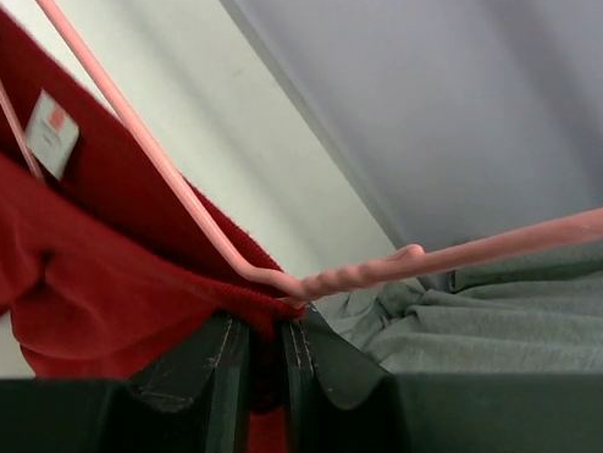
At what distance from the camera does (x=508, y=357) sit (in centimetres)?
38.4

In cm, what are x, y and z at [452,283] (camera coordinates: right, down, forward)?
(20.2, 7.8, 66.4)

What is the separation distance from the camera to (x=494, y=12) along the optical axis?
0.458 meters

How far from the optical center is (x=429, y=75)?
530mm

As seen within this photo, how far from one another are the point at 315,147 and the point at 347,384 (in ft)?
1.837

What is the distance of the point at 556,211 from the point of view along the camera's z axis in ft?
1.810

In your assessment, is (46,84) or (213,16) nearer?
(46,84)

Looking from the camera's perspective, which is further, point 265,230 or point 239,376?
point 265,230

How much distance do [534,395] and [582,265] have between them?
0.575m

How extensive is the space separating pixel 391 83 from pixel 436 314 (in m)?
0.262

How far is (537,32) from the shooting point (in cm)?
44.9

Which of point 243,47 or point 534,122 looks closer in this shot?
point 534,122

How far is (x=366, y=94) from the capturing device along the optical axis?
58.7 centimetres

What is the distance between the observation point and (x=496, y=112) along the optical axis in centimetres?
51.7

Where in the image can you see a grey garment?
(515, 316)

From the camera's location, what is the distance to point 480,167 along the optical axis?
56.8cm

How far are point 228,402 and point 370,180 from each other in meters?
0.607

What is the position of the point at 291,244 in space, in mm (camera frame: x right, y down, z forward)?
(-13, 21, 563)
